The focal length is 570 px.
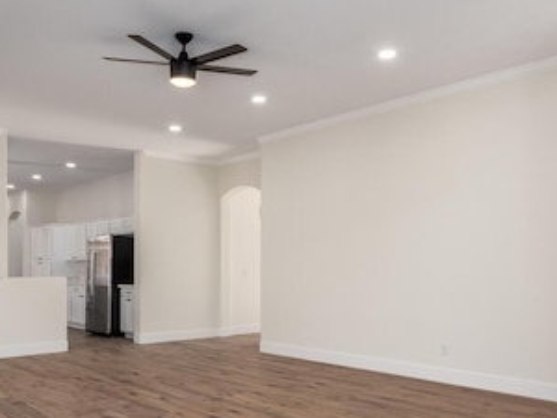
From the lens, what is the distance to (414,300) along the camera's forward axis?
595 centimetres

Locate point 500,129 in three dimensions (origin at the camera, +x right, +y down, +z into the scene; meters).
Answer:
(2.02, -0.71, 5.48)

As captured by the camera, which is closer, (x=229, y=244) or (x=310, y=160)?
(x=310, y=160)

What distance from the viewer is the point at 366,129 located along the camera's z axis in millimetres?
6608

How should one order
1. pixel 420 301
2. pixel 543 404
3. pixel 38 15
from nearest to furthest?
pixel 38 15, pixel 543 404, pixel 420 301

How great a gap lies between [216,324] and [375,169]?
4.10 metres

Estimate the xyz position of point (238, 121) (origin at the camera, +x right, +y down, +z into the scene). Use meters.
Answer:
(-0.49, -1.02, 6.98)

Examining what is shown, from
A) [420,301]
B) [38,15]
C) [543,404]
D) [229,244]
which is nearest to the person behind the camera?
[38,15]

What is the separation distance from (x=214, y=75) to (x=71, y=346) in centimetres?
486

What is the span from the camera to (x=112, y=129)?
23.6 ft

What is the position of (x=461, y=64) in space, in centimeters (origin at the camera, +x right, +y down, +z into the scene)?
(157, -123, 521)

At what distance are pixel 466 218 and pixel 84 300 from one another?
270 inches

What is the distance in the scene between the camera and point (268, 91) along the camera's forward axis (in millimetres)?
5844

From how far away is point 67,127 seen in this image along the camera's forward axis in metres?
7.09

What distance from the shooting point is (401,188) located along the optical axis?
620cm

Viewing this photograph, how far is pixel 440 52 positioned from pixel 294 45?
4.03 ft

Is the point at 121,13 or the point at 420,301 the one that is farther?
the point at 420,301

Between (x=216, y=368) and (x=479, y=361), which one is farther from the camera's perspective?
(x=216, y=368)

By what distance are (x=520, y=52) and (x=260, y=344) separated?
477 centimetres

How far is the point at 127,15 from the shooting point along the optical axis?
13.3 feet

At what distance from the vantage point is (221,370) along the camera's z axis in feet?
20.5

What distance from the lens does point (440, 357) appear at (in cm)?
568

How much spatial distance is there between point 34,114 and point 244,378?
377 cm
